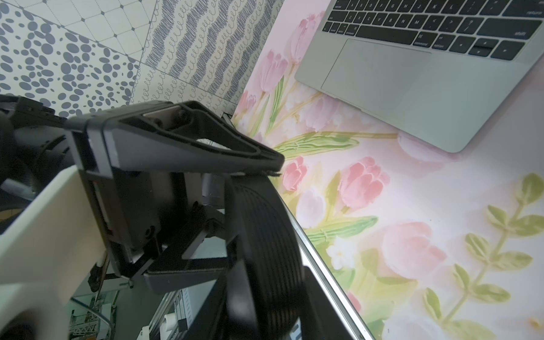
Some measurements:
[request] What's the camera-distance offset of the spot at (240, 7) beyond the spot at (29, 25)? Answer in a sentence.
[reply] The spot at (240, 7) is more remote from the camera than the spot at (29, 25) by 5.9 in.
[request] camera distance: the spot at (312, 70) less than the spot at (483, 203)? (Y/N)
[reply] N
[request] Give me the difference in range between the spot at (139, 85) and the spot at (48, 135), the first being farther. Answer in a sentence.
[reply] Compared with the spot at (48, 135), the spot at (139, 85) is farther from the lens by 14.4 in.
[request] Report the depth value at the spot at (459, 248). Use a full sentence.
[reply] The distance from the camera to the spot at (459, 248) comes out to 8.7 in.
